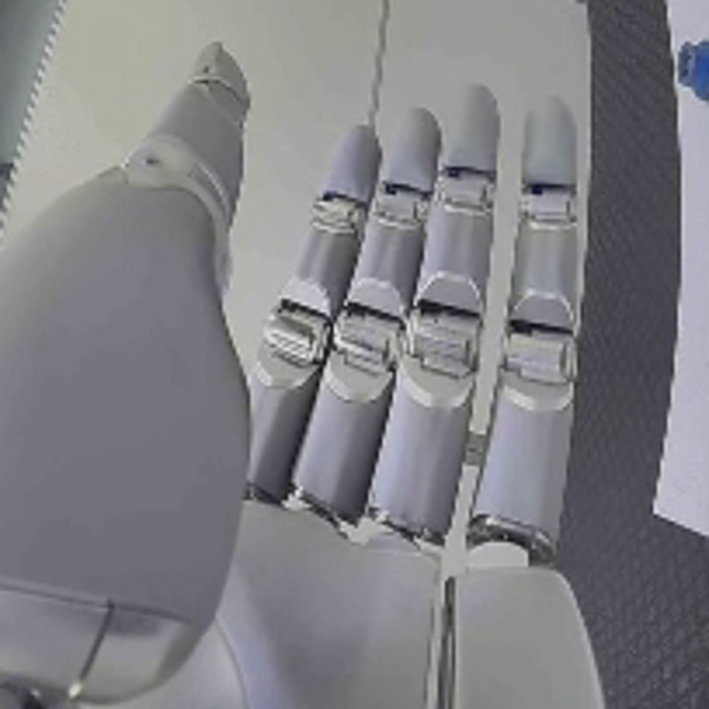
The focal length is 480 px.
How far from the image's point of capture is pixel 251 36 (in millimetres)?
935

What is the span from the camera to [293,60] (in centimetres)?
93.6

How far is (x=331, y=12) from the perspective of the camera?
0.93 m

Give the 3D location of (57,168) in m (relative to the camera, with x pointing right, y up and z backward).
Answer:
(-0.712, 0.352, -0.941)

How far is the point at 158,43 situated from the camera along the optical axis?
0.93m

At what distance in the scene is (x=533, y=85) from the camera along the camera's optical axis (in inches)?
36.68

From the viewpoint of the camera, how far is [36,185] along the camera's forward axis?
37.12 inches

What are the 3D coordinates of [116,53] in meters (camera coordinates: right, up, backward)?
(-0.557, 0.584, -0.934)

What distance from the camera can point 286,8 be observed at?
933 mm

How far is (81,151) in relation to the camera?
94.2 cm

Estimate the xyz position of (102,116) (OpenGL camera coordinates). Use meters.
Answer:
(-0.585, 0.450, -0.939)

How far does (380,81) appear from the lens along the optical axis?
0.93 m
